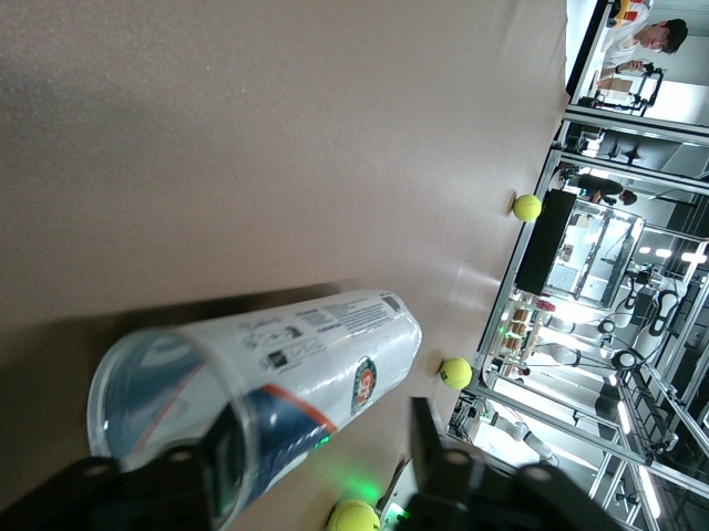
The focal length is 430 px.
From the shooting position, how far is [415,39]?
0.999 ft

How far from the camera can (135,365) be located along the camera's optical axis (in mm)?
164

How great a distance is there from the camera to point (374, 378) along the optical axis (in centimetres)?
23.9

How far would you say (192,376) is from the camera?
0.172 meters

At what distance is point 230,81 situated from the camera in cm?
17.2

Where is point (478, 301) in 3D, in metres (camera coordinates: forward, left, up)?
(1.099, -0.307, -0.080)

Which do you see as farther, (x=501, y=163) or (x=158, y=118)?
(x=501, y=163)

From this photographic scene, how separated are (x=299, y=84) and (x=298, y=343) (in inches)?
4.93

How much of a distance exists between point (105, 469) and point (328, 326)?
0.127m

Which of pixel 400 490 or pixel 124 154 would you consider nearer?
pixel 124 154

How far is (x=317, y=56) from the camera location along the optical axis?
0.215 meters

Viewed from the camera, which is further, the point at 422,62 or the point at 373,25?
the point at 422,62

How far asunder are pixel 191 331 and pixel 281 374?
39 millimetres

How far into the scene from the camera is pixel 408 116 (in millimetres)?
338

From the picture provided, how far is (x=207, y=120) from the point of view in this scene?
0.168 m

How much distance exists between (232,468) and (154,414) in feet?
0.172

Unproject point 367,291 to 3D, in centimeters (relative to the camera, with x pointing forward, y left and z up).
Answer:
(29.6, -0.6, -1.5)

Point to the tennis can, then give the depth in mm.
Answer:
(278, 365), 174 mm
